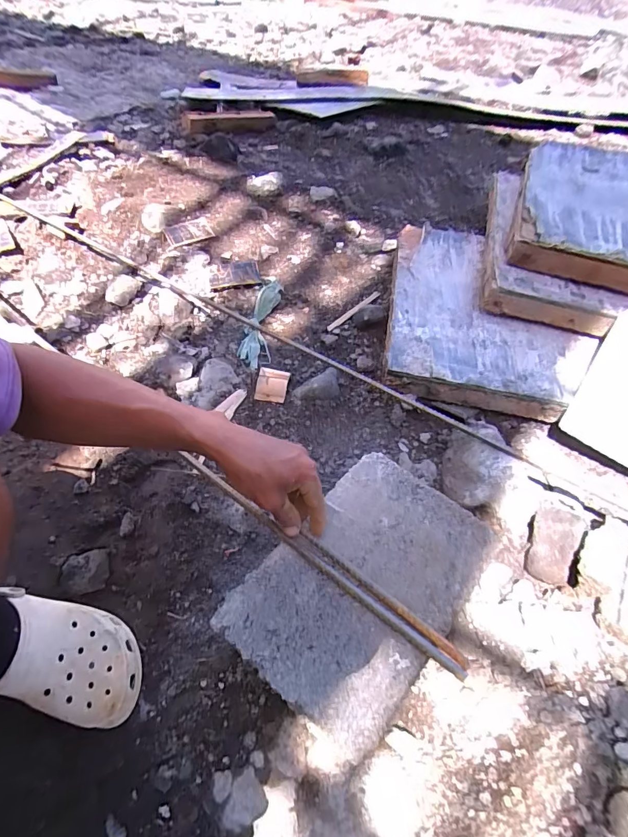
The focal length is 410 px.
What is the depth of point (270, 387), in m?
0.739
